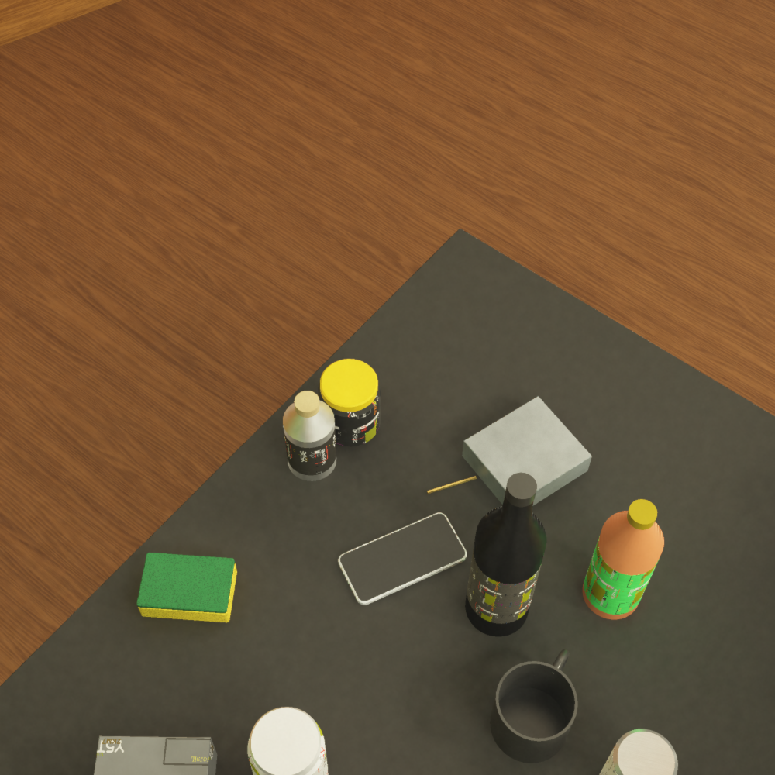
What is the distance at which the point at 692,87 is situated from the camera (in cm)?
317.8

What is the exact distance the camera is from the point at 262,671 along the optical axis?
1.404m

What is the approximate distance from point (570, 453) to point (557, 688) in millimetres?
306

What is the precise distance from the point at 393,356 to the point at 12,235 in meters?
1.560

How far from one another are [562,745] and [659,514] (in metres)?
0.328

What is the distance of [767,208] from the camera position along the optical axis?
294.7 centimetres

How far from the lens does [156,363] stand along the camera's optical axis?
268.3 centimetres

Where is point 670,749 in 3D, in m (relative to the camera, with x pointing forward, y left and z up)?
(1.236, -0.289, -0.369)

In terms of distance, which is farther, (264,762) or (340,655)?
(340,655)

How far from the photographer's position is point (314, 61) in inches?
126.80

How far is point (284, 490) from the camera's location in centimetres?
153.5

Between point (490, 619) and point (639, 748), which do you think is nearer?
point (639, 748)

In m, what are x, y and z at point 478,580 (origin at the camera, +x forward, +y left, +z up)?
(1.337, -0.101, -0.213)

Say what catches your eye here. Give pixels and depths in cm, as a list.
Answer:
- bottle (506, 561): 126.9 cm
- jar (352, 401): 149.3 cm

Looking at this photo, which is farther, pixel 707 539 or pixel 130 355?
pixel 130 355

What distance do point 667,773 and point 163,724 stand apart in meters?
0.556

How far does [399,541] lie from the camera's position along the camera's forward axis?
1488 millimetres

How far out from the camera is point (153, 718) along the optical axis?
137.3 centimetres
